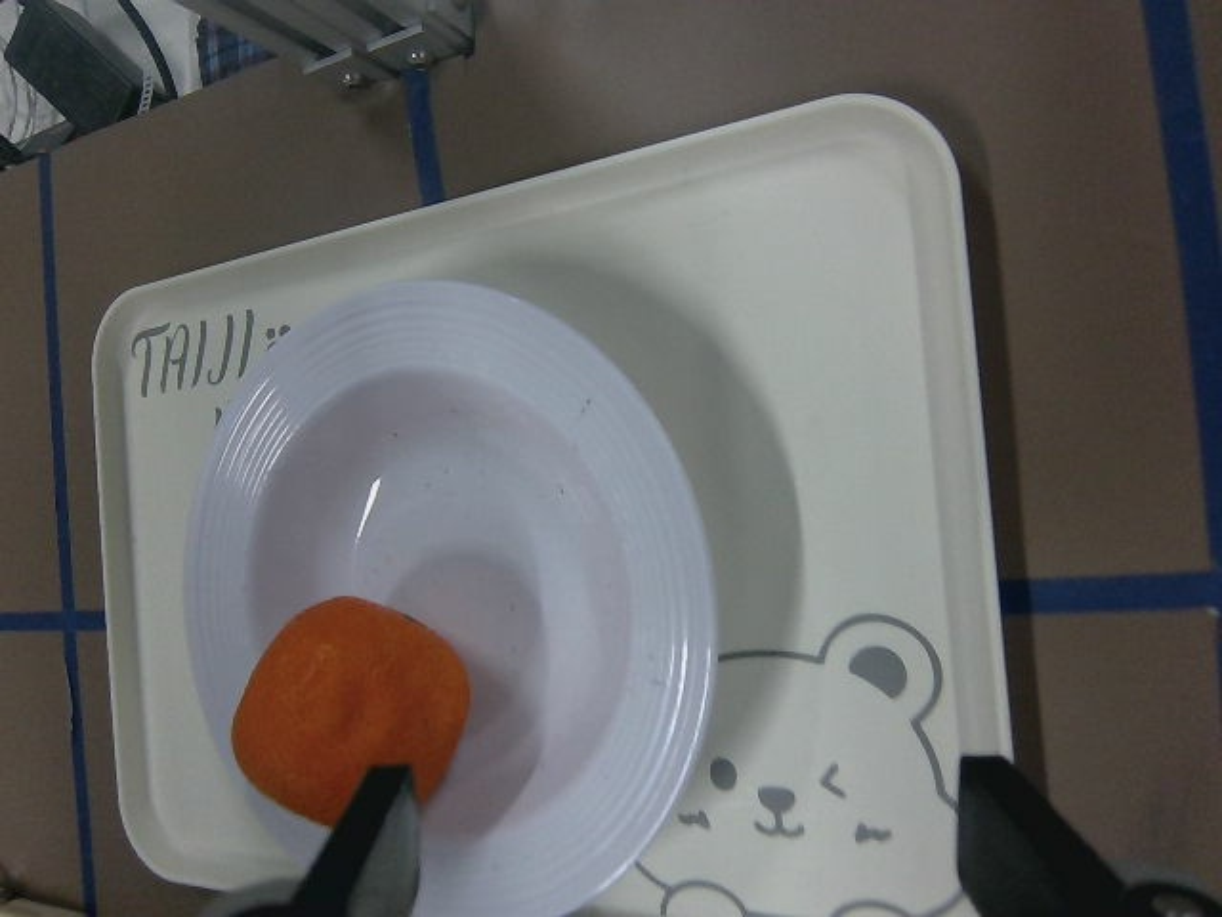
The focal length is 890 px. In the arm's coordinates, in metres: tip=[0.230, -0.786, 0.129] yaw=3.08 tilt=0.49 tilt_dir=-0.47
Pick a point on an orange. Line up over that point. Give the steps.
Orange: at (354, 688)
Going straight down, the gripper lands at: (836, 672)
Offset right in the image ≈ -0.136 m
Offset up in the image ≈ -0.003 m
Image right, in the arm's axes = (cos(yaw), sin(yaw)) = (cos(3.08), sin(3.08)) = (-0.998, 0.062)
Image up, in the arm's axes = (-sin(yaw), cos(yaw)) = (-0.062, -0.998)
Move = offset right · image right + offset up · image up = -0.136 · (-0.998, 0.062) + (-0.003) · (-0.062, -0.998) = (0.136, -0.005) m
New position = tip + move = (0.230, -0.786) + (0.136, -0.005) = (0.366, -0.791) m
Length of the move = √(0.136² + (-0.005)²) = 0.136 m
Lined up before moving (within 0.02 m)? 0.136 ≥ 0.02, so no
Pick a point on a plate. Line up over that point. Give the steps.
Plate: at (434, 453)
Going straight down, the gripper lands at: (836, 672)
Offset right in the image ≈ -0.148 m
Offset up in the image ≈ 0.074 m
Image right, in the arm's axes = (cos(yaw), sin(yaw)) = (cos(3.08), sin(3.08)) = (-0.998, 0.062)
Image up, in the arm's axes = (-sin(yaw), cos(yaw)) = (-0.062, -0.998)
Move = offset right · image right + offset up · image up = -0.148 · (-0.998, 0.062) + 0.074 · (-0.062, -0.998) = (0.143, -0.083) m
New position = tip + move = (0.230, -0.786) + (0.143, -0.083) = (0.373, -0.869) m
Length of the move = √(0.143² + (-0.083)²) = 0.165 m
Lined up before moving (within 0.02 m)? 0.165 ≥ 0.02, so no
